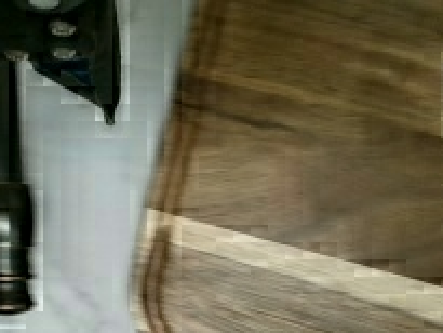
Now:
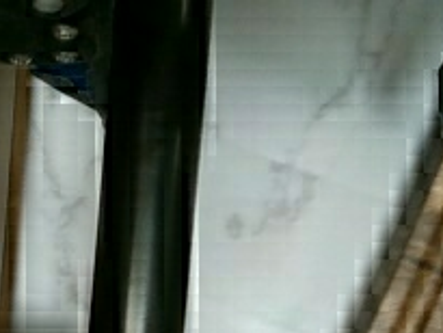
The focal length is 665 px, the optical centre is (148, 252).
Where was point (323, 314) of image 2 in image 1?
[141, 148]
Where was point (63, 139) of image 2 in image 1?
out of view
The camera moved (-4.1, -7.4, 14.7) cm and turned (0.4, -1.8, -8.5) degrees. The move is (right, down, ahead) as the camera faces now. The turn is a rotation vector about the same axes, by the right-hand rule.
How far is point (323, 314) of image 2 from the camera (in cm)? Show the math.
Same point in image 1: (141, 148)
Lens distortion: small
Without the rotation = (141, 148) rotated by (-0.4, 1.8, 8.5) degrees = (177, 154)
Disparity in y = 154 − 314 = -160 px
Pixels from centre = 154 − 252 = -98 px
Depth = (focal length × move down − pixels from centre × move ahead) / disparity = (665 × (-7.4) − (-98) × 14.7) / (-160) = (-4921 − (-1440.6)) / (-160) = -3480.4 / (-160) = 21.8 cm
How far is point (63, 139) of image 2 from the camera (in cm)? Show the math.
Same point in image 1: out of view, so can't triangulate
Estimated depth ≈ 22.6 cm
